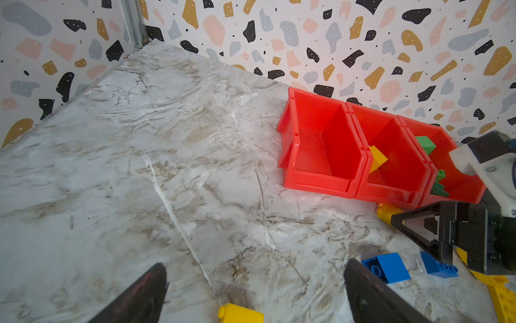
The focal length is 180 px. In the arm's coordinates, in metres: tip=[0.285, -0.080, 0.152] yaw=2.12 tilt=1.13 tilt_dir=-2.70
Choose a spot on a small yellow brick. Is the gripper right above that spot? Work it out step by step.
Small yellow brick: pixel (239, 312)
Going straight down, the gripper lands at: (222, 299)
Gap right in the image ~ 0.014 m
Gap up in the image ~ -0.012 m
Image right, in the arm's axes = (cos(yaw), sin(yaw)) = (cos(2.12), sin(2.12)) = (-0.522, 0.853)
Image up, in the arm's axes = (-sin(yaw), cos(yaw)) = (-0.853, -0.522)
Move = gap right * image right + gap up * image up = 0.014 * (-0.522, 0.853) + (-0.012) * (-0.853, -0.522) = (0.003, 0.018) m
Target = tip + move = (0.285, -0.080) + (0.003, 0.018) = (0.288, -0.062) m
Distance to move = sqrt(0.003**2 + 0.018**2) = 0.018 m
Lined up (within 0.02 m)? 0.018 < 0.02, so yes
